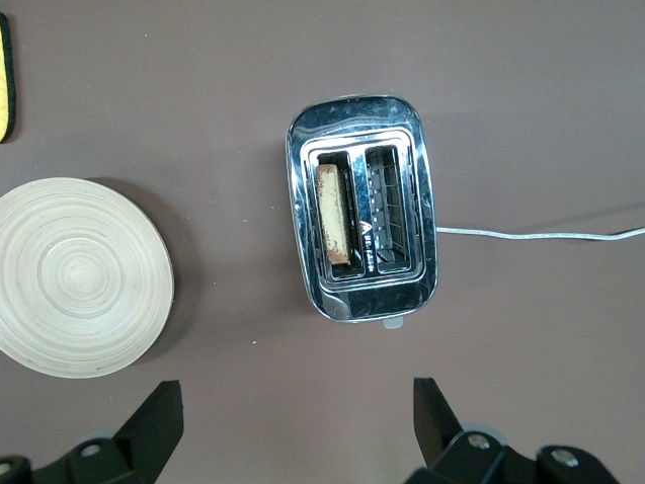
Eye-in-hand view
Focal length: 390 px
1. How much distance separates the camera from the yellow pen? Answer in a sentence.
This photo doesn't show any yellow pen.
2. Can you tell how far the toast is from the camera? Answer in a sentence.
The distance from the camera to the toast is 17.2 inches.
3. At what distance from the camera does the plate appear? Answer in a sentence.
From the look of it, the plate is 23.7 inches from the camera.
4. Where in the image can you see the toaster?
(423, 232)
